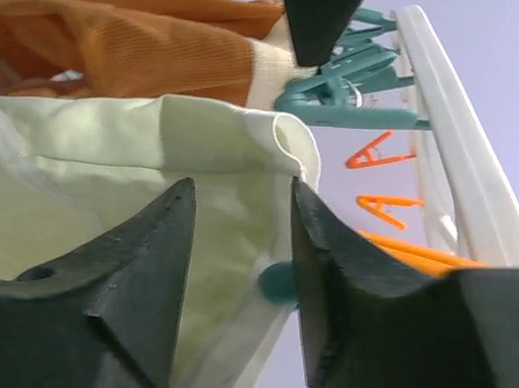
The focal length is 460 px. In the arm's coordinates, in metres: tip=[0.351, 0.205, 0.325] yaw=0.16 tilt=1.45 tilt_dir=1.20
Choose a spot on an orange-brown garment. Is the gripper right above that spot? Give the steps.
Orange-brown garment: at (142, 36)
Going straight down, the gripper lands at: (123, 192)
Error right in the image ≈ 0.066 m
Error up in the image ≈ 0.084 m
Image right, in the arm's axes = (cos(yaw), sin(yaw)) = (cos(0.16), sin(0.16)) = (0.987, 0.159)
Image up, in the arm's axes = (-sin(yaw), cos(yaw)) = (-0.159, 0.987)
Move = error right × image right + error up × image up = 0.066 × (0.987, 0.159) + 0.084 × (-0.159, 0.987) = (0.052, 0.093) m
Target = tip + move = (0.351, 0.205) + (0.052, 0.093) = (0.403, 0.298) m
Distance to move = √(0.052² + 0.093²) = 0.107 m
Lined up (within 0.02 m)? 0.107 ≥ 0.02, so no
